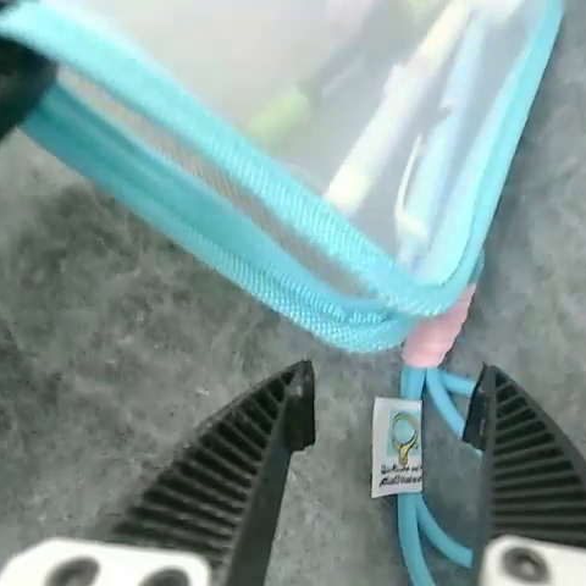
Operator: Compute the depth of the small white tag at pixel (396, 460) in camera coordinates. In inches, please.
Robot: 7.2in
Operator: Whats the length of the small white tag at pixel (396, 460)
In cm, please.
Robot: 3.0cm
